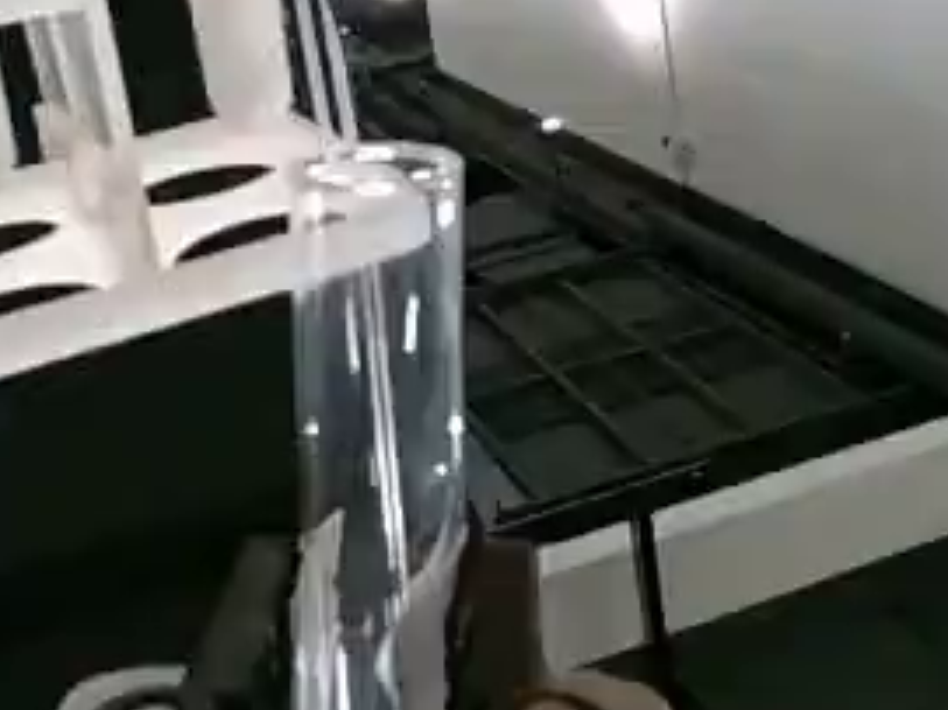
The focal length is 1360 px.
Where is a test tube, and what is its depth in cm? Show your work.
Pixel: (376, 327)
Edge pixels: (302, 566), (456, 566)
Size in pixels = 456 - 302 = 154 px
Actual size ≈ 1.6 cm
Distance = focal length * actual size / size in pixels = 1360 * 1.6 / 154 = 14.1 cm
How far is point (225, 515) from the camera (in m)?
1.42
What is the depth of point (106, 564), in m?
1.39
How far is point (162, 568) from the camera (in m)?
1.41
